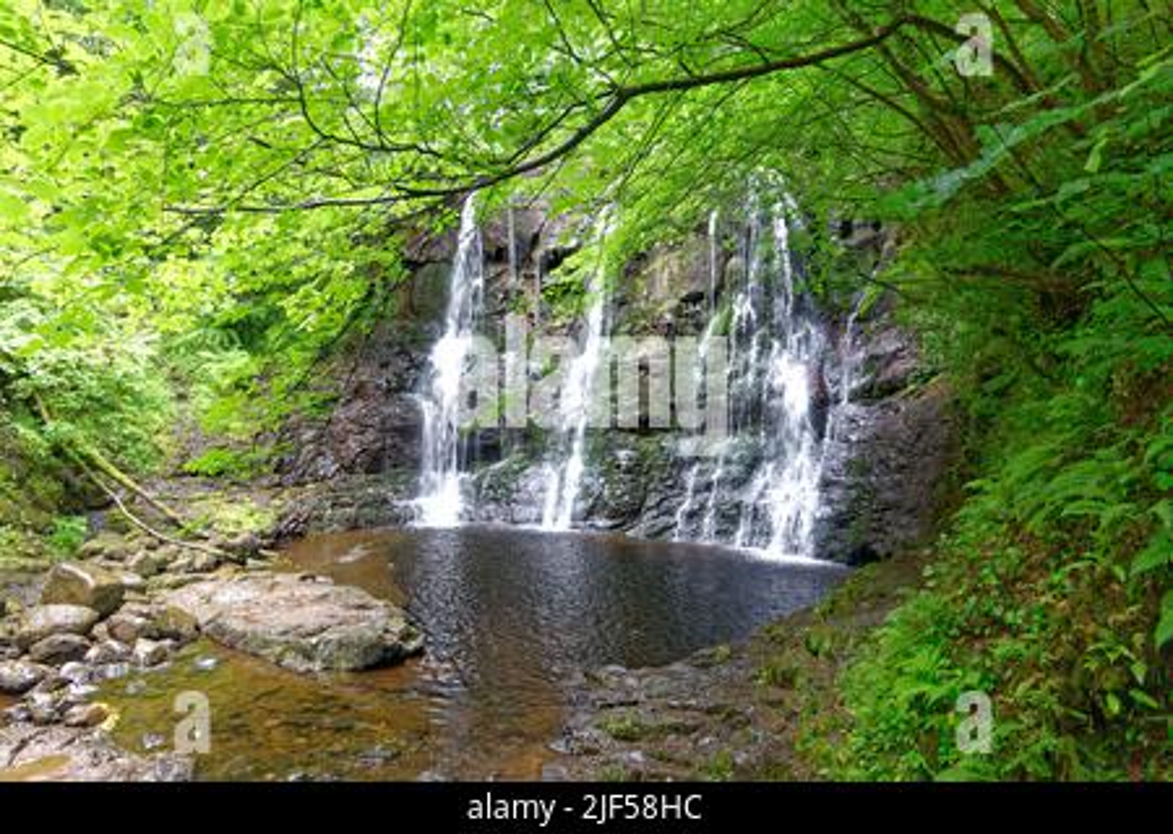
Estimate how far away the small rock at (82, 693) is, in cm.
677.0
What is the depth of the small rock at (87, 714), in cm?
628.1
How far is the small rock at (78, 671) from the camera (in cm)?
713.7
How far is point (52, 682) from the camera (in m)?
6.885
